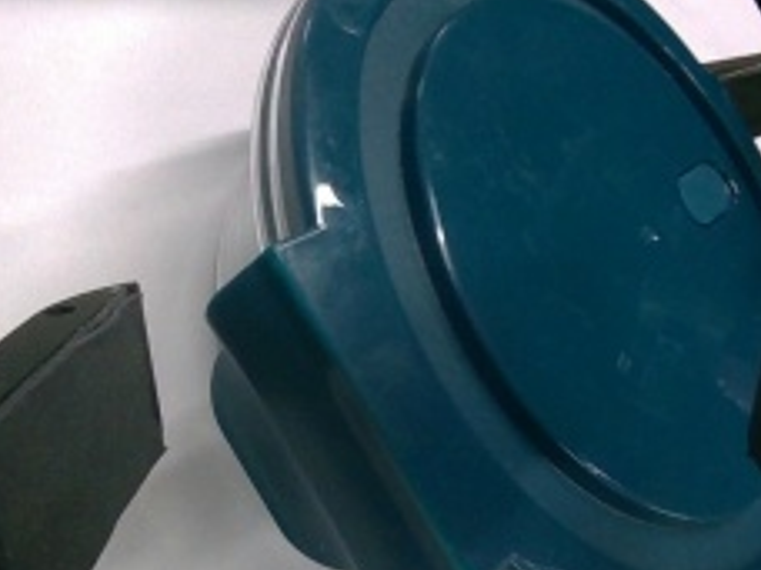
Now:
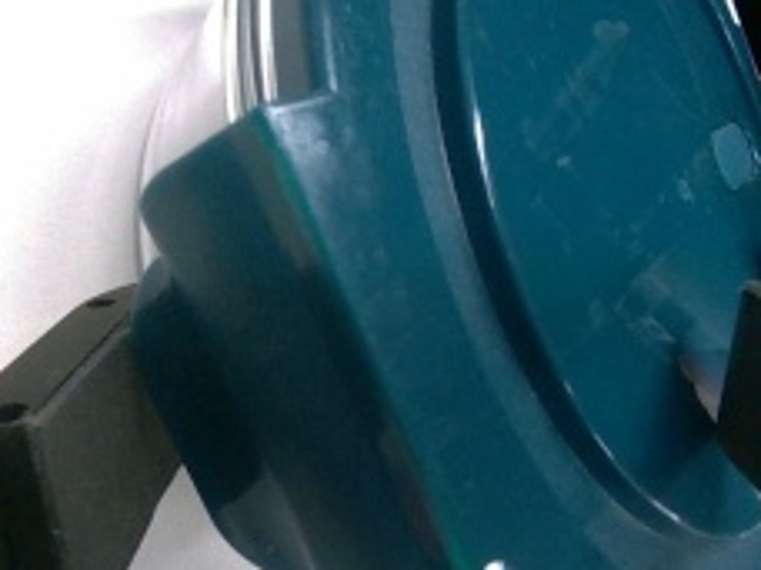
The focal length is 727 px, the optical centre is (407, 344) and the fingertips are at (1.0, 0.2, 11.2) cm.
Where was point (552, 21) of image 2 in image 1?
[501, 128]
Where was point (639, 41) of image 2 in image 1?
[593, 119]
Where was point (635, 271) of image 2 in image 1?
[601, 314]
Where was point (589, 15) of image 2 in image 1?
[537, 113]
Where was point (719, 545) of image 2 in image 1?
[711, 528]
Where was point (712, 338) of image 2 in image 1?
[691, 359]
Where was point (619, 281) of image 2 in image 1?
[585, 325]
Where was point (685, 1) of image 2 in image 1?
[645, 66]
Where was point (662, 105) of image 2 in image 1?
[622, 167]
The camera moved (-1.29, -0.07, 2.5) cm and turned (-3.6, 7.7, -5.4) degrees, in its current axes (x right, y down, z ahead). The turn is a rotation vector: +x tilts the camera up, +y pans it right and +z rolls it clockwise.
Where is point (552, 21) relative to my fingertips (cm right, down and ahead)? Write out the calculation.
In image 1: (501, 128)
Lens distortion: small
Without the rotation = (501, 128) rotated by (3.6, -7.7, 5.4) degrees = (426, 85)
Disparity in x = 426 - 552 = -126 px
Pixels from centre = 426 - 407 = 19 px
Depth = (focal length × move right - pixels from centre × move ahead) / disparity = (727 × (-1.29) - 19 × 2.5) / (-126) = (-937.83 - 47.5) / (-126) = -985.33 / (-126) = 7.8 cm
Right of the camera = (x - centre x) × depth / focal length = (552 - 407) × 7.8 / 727 = 1.6 cm
Down from the camera = (y - centre y) × depth / focal length = (21 - 344) × 7.8 / 727 = -3.5 cm
From the fingertips = (right, down, depth) - fingertips = (1.6, -3.5, 7.8) - (1.0, 0.2, 11.2) = (0.6, -3.7, -3.4) cm
Would closing now pinch that exact spot? no
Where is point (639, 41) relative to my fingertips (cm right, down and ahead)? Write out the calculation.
In image 1: (593, 119)
Lens distortion: small
Without the rotation = (593, 119) rotated by (3.6, -7.7, 5.4) degrees = (517, 89)
Disparity in x = 517 - 639 = -122 px
Pixels from centre = 517 - 407 = 110 px
Depth = (focal length × move right - pixels from centre × move ahead) / disparity = (727 × (-1.29) - 110 × 2.5) / (-122) = (-937.83 - 275) / (-122) = -1212.83 / (-122) = 9.9 cm
Right of the camera = (x - centre x) × depth / focal length = (639 - 407) × 9.9 / 727 = 3.2 cm
Down from the camera = (y - centre y) × depth / focal length = (41 - 344) × 9.9 / 727 = -4.1 cm
From the fingertips = (right, down, depth) - fingertips = (3.2, -4.1, 9.9) - (1.0, 0.2, 11.2) = (2.2, -4.3, -1.3) cm
Would closing now pinch that exact spot? no
